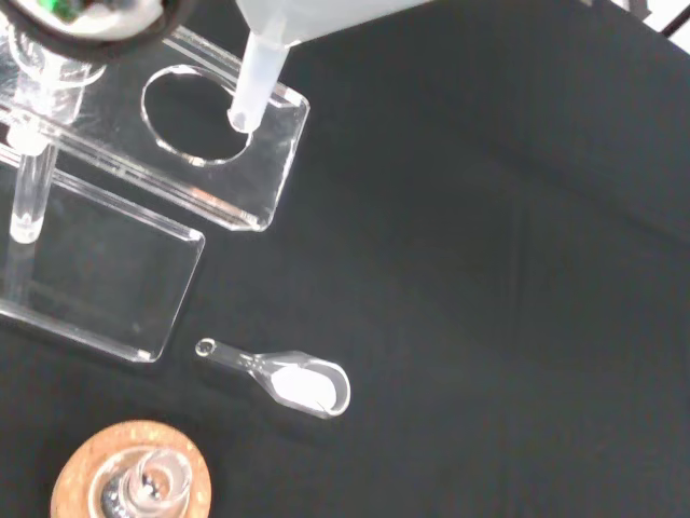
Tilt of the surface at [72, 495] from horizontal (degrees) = 16
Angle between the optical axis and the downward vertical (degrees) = 37
